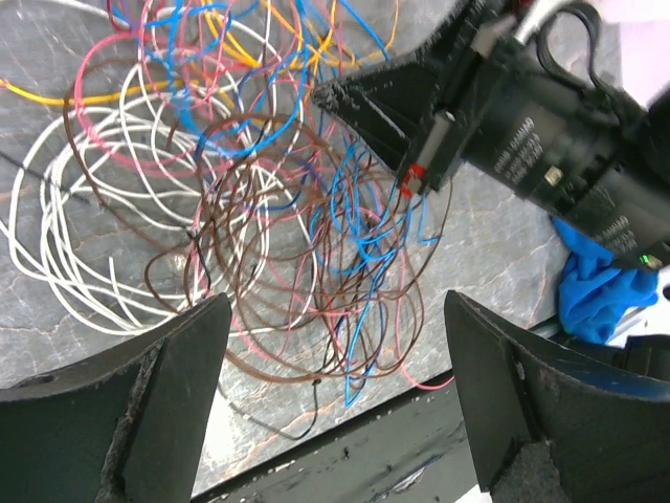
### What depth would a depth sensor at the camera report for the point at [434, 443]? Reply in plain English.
About 36 centimetres from the camera.

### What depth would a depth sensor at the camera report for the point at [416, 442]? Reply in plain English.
About 35 centimetres from the camera.

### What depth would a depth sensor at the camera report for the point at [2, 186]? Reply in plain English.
About 18 centimetres from the camera.

